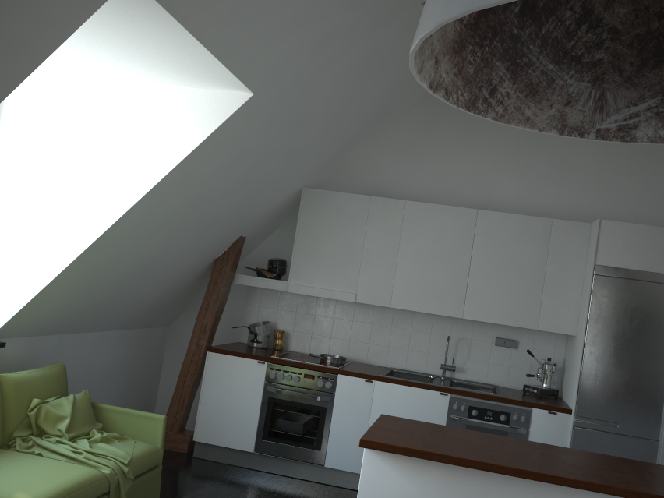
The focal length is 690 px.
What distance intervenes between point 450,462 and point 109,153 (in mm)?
2610

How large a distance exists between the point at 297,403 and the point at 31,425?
210 cm

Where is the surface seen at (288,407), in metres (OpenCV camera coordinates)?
(-0.34, 1.27, 5.54)

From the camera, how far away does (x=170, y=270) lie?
5371 mm

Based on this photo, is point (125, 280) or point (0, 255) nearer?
point (0, 255)

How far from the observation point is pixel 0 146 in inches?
168

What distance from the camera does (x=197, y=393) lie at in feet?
21.3

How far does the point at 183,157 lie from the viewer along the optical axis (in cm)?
402

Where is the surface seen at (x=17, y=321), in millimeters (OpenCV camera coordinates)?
(-1906, 440, 4261)

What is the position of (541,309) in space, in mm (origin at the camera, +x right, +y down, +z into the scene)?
(1674, 480, 5472)

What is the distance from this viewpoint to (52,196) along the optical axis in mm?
4175

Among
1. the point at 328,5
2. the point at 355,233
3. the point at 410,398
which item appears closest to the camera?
the point at 328,5

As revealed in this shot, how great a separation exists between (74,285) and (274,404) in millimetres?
1934

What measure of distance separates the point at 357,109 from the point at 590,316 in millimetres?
2355

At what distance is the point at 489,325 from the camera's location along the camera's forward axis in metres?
5.99

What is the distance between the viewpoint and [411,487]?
3072mm

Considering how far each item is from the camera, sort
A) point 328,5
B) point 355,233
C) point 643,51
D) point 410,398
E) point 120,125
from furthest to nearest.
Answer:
point 355,233, point 410,398, point 120,125, point 328,5, point 643,51

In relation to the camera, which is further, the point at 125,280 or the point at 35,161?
the point at 125,280

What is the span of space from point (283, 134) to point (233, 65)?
3.94 ft

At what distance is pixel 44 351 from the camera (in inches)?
187

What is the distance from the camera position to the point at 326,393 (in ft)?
18.0

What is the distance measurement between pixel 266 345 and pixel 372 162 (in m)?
1.92

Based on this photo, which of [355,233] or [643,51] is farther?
[355,233]
